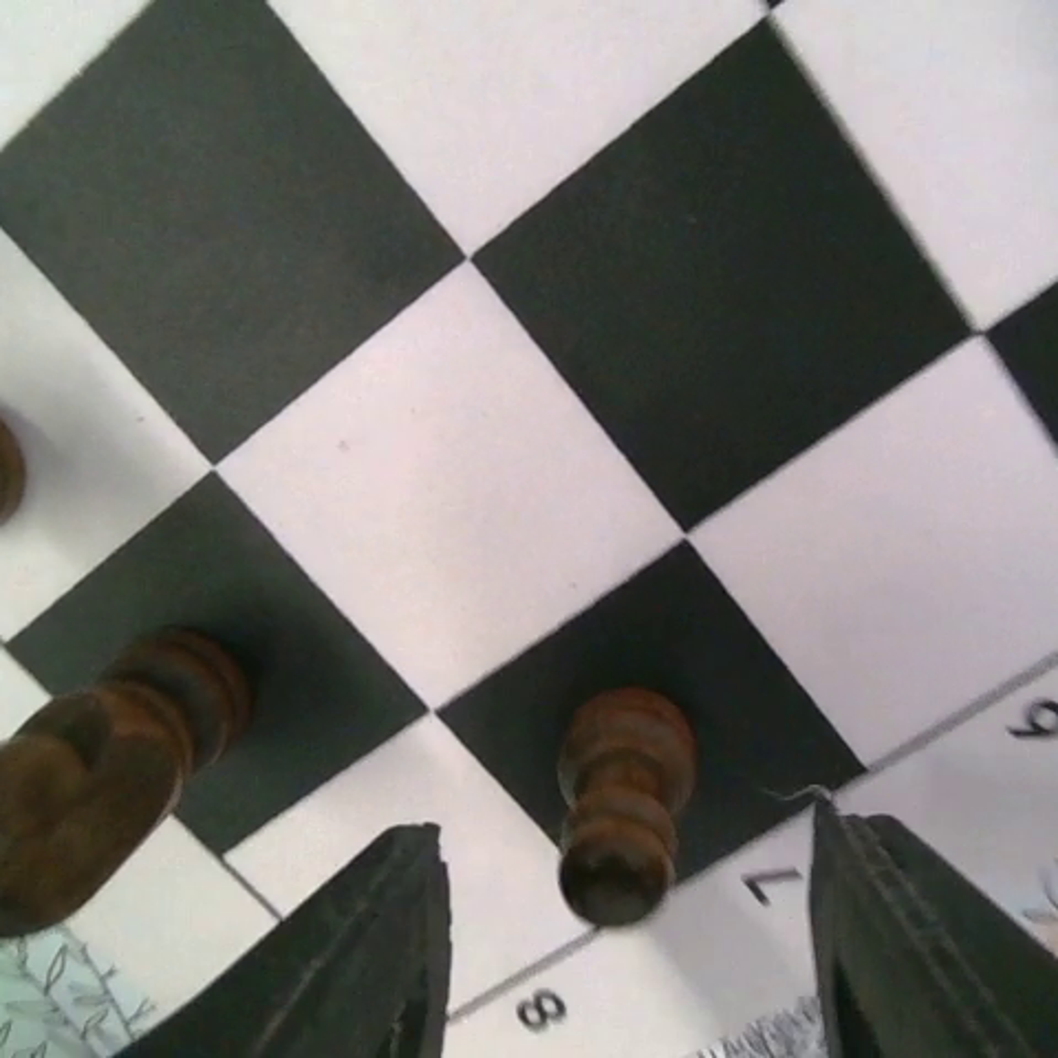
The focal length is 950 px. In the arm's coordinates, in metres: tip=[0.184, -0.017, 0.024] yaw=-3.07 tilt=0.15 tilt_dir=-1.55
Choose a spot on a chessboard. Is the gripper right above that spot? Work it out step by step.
Chessboard: pixel (889, 373)
Where the gripper would land: (649, 874)
Gap right in the image ≈ 0.025 m
Gap up in the image ≈ 0.047 m
Image right, in the arm's axes = (cos(yaw), sin(yaw)) = (cos(-3.07), sin(-3.07)) = (-0.997, -0.072)
Image up, in the arm's axes = (-sin(yaw), cos(yaw)) = (0.072, -0.997)
Move = gap right * image right + gap up * image up = 0.025 * (-0.997, -0.072) + 0.047 * (0.072, -0.997) = (-0.022, -0.049) m
Goal = tip + move = (0.184, -0.017) + (-0.022, -0.049) = (0.162, -0.066) m
Length of the move = sqrt((-0.022)^2 + (-0.049)^2) = 0.054 m
Lined up (within 0.02 m)? 0.054 >= 0.02, so no
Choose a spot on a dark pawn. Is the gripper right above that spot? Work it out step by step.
Dark pawn: pixel (629, 750)
Where the gripper would land: (649, 874)
Gap right in the image ≈ -0.002 m
Gap up in the image ≈ 0.009 m
Image right, in the arm's axes = (cos(yaw), sin(yaw)) = (cos(-3.07), sin(-3.07)) = (-0.997, -0.072)
Image up, in the arm's axes = (-sin(yaw), cos(yaw)) = (0.072, -0.997)
Move = gap right * image right + gap up * image up = -0.002 * (-0.997, -0.072) + 0.009 * (0.072, -0.997) = (0.003, -0.009) m
Goal = tip + move = (0.184, -0.017) + (0.003, -0.009) = (0.187, -0.026) m
Length of the move = sqrt(0.003^2 + (-0.009)^2) = 0.009 m
Lined up (within 0.02 m)? 0.009 < 0.02, so yes
